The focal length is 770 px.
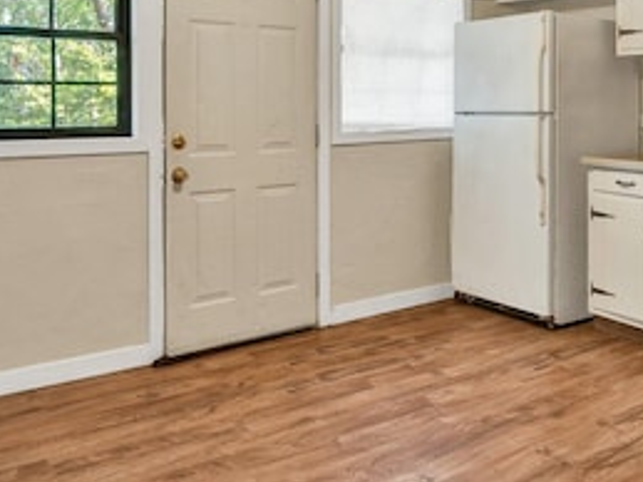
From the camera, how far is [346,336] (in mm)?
4214

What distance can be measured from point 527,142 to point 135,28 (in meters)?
2.09

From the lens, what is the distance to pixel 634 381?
340cm

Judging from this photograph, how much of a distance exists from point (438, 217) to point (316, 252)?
0.89 m

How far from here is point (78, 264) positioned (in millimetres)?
3662

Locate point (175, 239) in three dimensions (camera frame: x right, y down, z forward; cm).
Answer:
(-69, -2, 388)

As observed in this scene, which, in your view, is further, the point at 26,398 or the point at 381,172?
the point at 381,172

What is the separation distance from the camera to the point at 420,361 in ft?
12.4

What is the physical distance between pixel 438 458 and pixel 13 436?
1.60m

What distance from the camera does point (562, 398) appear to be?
3.24m

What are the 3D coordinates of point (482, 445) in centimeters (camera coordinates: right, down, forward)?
(60, 73, 287)

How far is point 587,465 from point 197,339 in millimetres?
2035

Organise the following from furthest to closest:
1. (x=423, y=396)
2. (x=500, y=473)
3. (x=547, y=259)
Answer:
(x=547, y=259) > (x=423, y=396) > (x=500, y=473)

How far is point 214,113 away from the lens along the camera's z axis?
12.8 ft

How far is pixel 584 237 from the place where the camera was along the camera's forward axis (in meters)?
4.18

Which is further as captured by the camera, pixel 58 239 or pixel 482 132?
pixel 482 132

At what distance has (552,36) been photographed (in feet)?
12.7

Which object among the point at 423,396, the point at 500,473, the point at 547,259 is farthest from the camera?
the point at 547,259

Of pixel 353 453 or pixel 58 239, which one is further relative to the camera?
pixel 58 239

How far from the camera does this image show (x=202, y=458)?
2.91 meters

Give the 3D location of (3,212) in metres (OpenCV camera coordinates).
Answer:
(-1.33, -0.14, 3.46)

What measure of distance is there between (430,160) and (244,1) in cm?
152

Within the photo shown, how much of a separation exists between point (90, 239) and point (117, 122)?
0.55 metres
